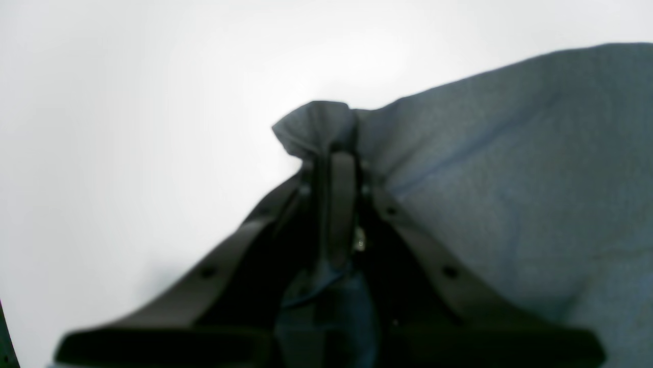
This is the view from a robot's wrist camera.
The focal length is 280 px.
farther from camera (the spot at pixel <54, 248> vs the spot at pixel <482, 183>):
the spot at pixel <54, 248>
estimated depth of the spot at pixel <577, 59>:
0.114 m
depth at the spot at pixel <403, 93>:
0.126 m
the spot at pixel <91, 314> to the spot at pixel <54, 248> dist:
0.048 m
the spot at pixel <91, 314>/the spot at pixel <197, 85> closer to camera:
the spot at pixel <197, 85>
